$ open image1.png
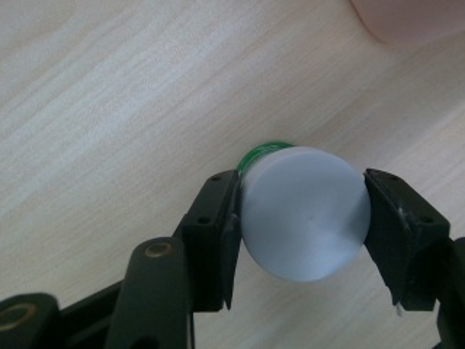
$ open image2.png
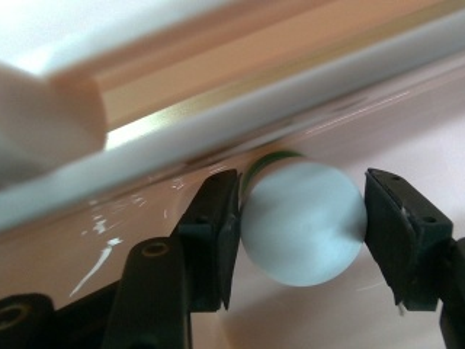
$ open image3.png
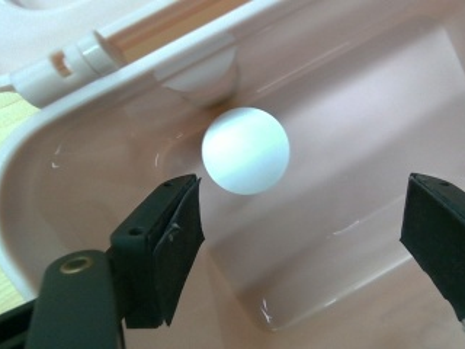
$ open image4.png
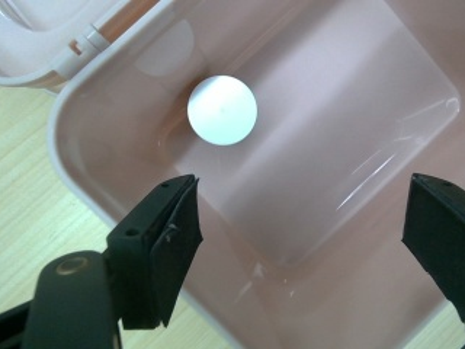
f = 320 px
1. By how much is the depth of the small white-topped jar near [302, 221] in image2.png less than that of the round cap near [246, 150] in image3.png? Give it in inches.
2 inches.
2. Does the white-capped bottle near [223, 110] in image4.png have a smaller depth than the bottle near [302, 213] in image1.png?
No.
